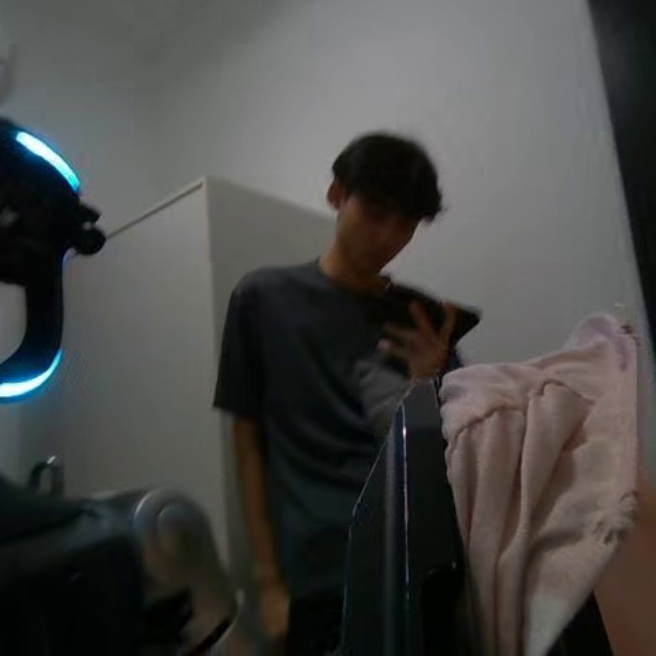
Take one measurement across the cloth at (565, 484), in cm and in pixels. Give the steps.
Real size ≈ 2.3 cm
Opposite edges: (454, 494), (636, 479)
Size in pixels = sqrt((636 - 454)^2 + (494 - 479)^2) = 183 px
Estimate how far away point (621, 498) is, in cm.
6.8
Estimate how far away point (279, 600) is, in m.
0.937
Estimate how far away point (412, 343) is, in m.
0.862
